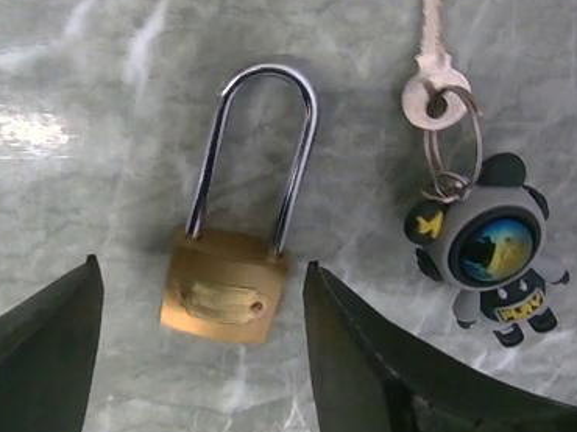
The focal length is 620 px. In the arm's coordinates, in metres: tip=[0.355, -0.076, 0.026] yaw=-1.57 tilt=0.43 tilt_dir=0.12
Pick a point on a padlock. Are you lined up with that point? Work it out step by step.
Padlock: pixel (226, 276)
Going straight down, the gripper lands at: (201, 268)
Offset right in the image ≈ 0.006 m
Offset up in the image ≈ -0.002 m
Image right, in the arm's axes = (cos(yaw), sin(yaw)) = (cos(-1.57), sin(-1.57)) = (0.001, -1.000)
Image up, in the arm's axes = (-sin(yaw), cos(yaw)) = (1.000, 0.001)
Move = offset right × image right + offset up × image up = 0.006 × (0.001, -1.000) + (-0.002) × (1.000, 0.001) = (-0.002, -0.006) m
Target = tip + move = (0.355, -0.076) + (-0.002, -0.006) = (0.353, -0.082) m
Distance to move = √((-0.002)² + (-0.006)²) = 0.006 m
Lined up (within 0.02 m)? 0.006 < 0.02, so yes
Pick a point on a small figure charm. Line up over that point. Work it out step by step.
Small figure charm: pixel (487, 250)
Going straight down, the gripper lands at: (201, 268)
Offset right in the image ≈ 0.064 m
Offset up in the image ≈ 0.013 m
Image right, in the arm's axes = (cos(yaw), sin(yaw)) = (cos(-1.57), sin(-1.57)) = (0.001, -1.000)
Image up, in the arm's axes = (-sin(yaw), cos(yaw)) = (1.000, 0.001)
Move = offset right × image right + offset up × image up = 0.064 × (0.001, -1.000) + 0.013 × (1.000, 0.001) = (0.013, -0.064) m
Target = tip + move = (0.355, -0.076) + (0.013, -0.064) = (0.368, -0.140) m
Distance to move = √(0.013² + (-0.064)²) = 0.065 m
Lined up before moving (within 0.02 m)? 0.065 ≥ 0.02, so no
